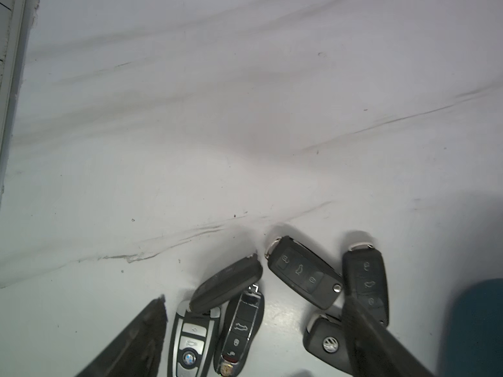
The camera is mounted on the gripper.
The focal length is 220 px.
If the gripper wants to steer clear of the silver BMW key near [192, 338], which way should it move laterally? Answer: right
Does the distance from the fingertips to the slim black key near [241, 328], in a straight line, come to at most 0.055 m? Answer: no
Would the gripper's fingertips be past the silver BMW key near [192, 338] after a 0.1 m push forward? Answer: yes
